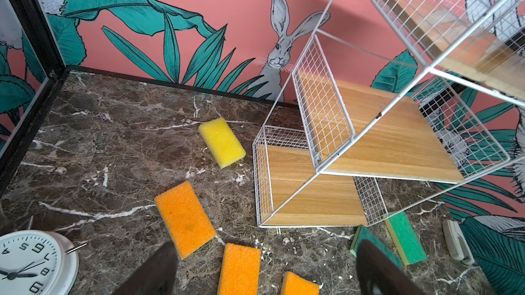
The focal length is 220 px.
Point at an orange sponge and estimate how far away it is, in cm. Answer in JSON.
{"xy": [191, 229], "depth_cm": 39.8}
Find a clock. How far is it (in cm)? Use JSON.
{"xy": [20, 273], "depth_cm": 27.7}
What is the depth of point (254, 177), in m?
0.526
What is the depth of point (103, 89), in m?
0.510
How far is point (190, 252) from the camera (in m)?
0.379
